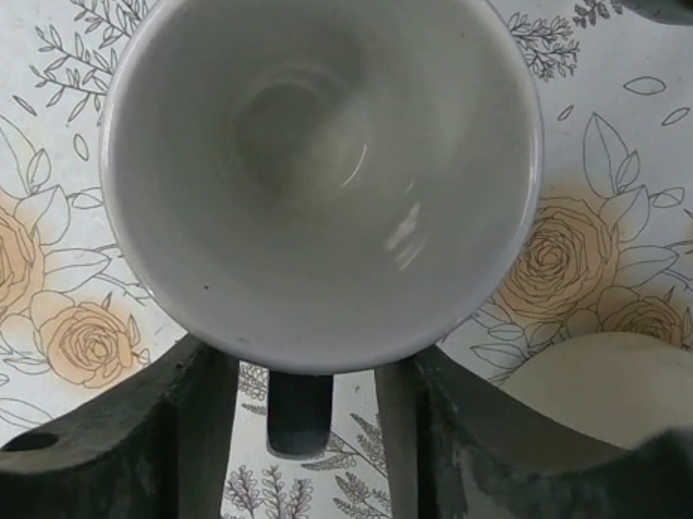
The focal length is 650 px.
Query: How far is the point at (374, 145) from me, looking through this camera, in cm?
Result: Approximately 15.3 centimeters
Query: How much is the distance from the grey mug seen at (321, 154) to the handle seen at (300, 427), in cm?
Result: Approximately 6.5 centimeters
Query: is the handle seen at (300, 427) nearer to camera compared to the grey mug seen at (321, 154)
Answer yes or no.
Result: Yes
Query: Report the depth value at the point at (575, 23). Report lengths in cm.
Result: Approximately 18.6 centimeters
